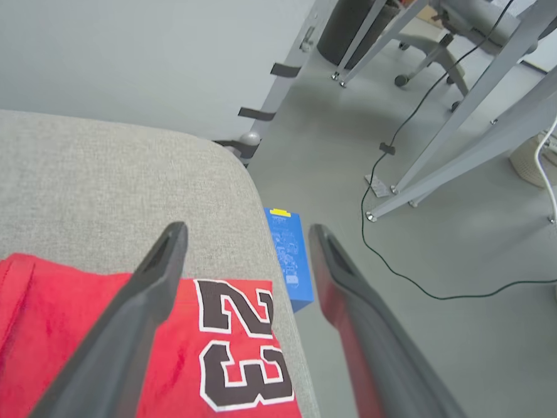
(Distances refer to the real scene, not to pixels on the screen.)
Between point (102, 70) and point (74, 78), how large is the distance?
44 millimetres

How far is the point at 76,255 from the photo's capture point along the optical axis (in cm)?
21.8

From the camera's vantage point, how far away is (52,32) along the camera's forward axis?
0.35m

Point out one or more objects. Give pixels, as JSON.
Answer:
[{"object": "floor", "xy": [431, 354]}, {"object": "blue box", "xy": [288, 254]}]

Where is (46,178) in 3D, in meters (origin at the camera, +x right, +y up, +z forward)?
(-0.199, 0.026, 0.239)

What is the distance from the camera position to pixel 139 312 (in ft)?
0.23

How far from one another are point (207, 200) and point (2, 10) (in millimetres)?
349

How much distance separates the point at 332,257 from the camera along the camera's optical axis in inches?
3.69

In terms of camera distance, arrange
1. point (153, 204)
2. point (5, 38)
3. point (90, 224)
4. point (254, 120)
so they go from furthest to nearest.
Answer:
point (254, 120)
point (5, 38)
point (153, 204)
point (90, 224)

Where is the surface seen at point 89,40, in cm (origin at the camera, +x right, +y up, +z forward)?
(-25.4, 22.9, 37.8)

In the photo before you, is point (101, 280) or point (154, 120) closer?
point (101, 280)

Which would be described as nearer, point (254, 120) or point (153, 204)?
point (153, 204)

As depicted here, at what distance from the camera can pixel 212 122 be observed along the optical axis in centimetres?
56.4

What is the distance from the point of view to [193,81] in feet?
1.57

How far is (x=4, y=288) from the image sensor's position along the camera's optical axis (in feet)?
0.48

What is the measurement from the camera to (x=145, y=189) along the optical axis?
28.5cm

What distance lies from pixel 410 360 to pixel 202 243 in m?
0.24

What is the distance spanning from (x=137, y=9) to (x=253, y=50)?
17.1cm
